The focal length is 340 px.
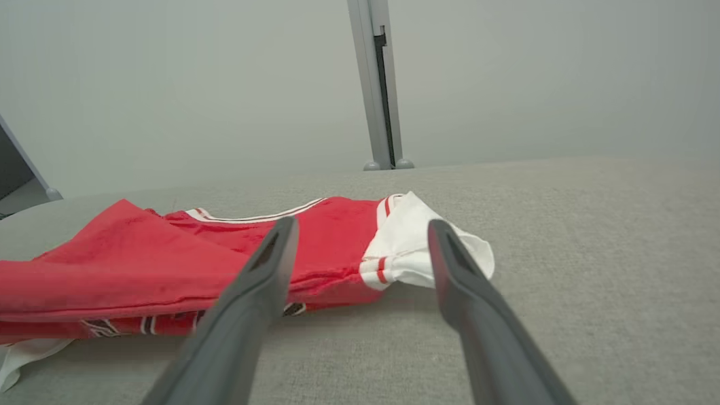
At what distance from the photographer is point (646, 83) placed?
54.5 cm

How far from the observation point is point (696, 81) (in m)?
0.524

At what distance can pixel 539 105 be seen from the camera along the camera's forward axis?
0.605 m

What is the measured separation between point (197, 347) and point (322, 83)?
653mm

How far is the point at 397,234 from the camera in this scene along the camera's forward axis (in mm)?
264

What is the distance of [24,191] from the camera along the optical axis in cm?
172.9

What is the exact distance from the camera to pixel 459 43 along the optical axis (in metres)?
0.581

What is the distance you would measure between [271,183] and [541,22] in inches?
20.00

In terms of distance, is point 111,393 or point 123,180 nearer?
point 111,393

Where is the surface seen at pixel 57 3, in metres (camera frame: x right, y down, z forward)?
(-0.620, -0.409, 0.666)

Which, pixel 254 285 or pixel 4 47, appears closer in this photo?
pixel 254 285

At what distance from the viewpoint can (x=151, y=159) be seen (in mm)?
834

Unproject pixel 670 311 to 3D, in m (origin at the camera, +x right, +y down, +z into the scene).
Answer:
(0.185, 0.065, 0.184)

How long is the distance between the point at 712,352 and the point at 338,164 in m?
0.648

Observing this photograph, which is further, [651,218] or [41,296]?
[651,218]

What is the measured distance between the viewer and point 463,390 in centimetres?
16.7
